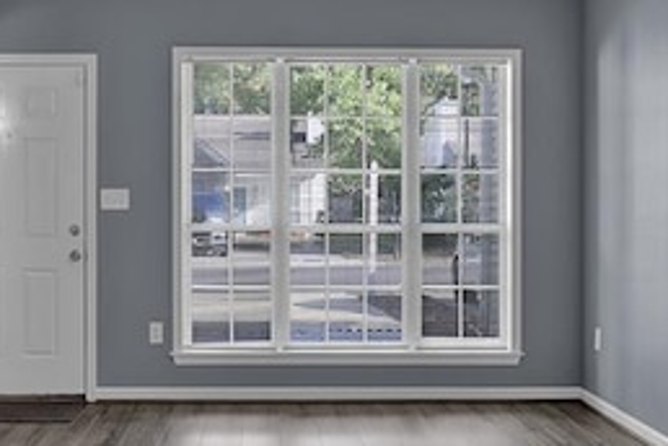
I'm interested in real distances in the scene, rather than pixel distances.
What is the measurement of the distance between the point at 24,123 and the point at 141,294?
117 centimetres

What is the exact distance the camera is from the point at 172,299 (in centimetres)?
617

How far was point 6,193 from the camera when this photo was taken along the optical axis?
20.1 ft

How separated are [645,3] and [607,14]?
0.58m

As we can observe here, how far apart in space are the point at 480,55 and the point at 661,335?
2.01 m

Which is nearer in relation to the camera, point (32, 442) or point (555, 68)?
point (32, 442)

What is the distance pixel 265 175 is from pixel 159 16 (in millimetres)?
1081

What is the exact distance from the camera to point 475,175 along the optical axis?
6.40 metres

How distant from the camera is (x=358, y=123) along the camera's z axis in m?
6.35

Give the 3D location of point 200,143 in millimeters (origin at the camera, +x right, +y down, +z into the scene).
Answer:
(-774, -456, 6291)

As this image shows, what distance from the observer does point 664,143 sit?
16.7 feet

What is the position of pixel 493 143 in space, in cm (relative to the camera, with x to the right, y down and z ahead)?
(92, -46, 642)

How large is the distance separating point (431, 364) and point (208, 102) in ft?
6.47

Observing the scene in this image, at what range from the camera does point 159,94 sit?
617 cm

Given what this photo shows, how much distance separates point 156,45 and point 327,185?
1261mm

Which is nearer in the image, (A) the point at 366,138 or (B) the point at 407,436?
(B) the point at 407,436

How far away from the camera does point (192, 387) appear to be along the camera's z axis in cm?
619

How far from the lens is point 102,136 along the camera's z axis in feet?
20.2

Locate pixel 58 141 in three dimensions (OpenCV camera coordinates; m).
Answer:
(-1.57, -0.46, 6.15)

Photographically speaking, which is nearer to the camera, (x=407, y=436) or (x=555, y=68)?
(x=407, y=436)

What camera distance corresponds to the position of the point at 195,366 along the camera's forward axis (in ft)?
20.3
